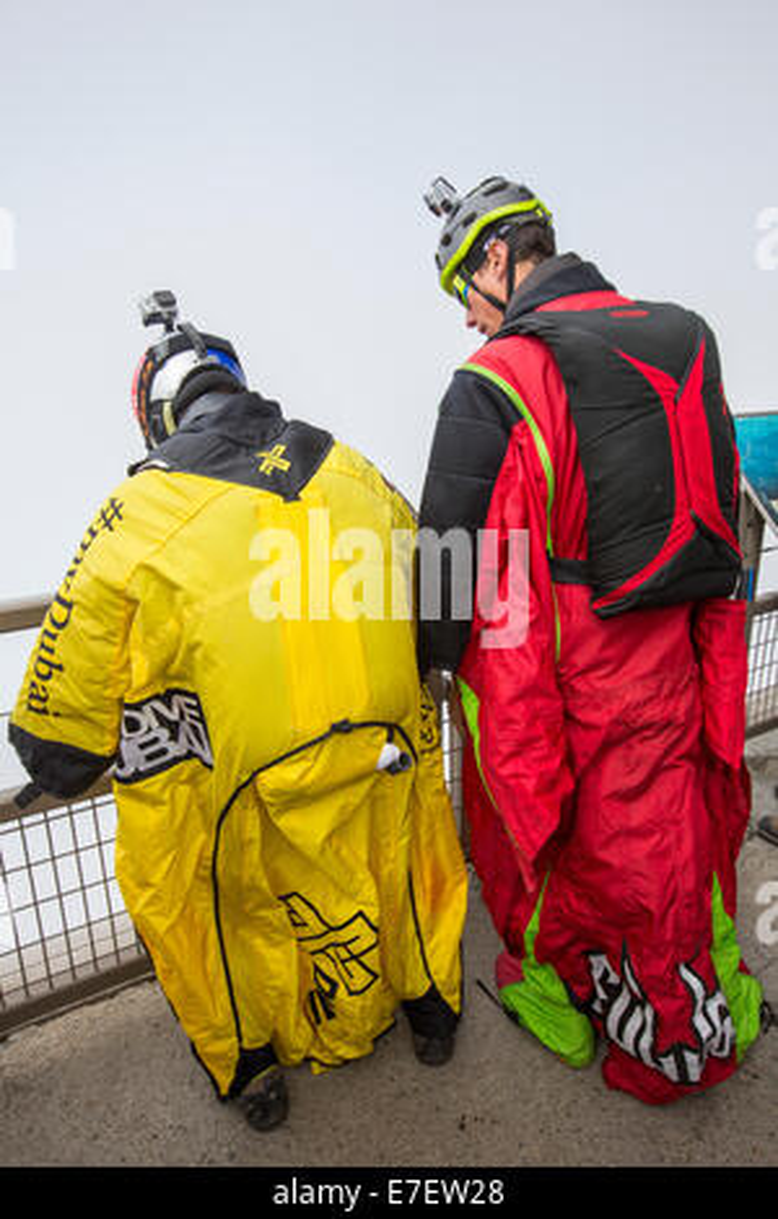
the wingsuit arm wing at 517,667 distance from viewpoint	1.6m
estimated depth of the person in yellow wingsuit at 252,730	1.5m
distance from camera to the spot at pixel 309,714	1.5m
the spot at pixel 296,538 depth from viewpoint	1.5m
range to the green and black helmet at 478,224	1.8m
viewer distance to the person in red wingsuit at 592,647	1.6m
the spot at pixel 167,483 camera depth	1.5m
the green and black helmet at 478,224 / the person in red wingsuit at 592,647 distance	0.9m
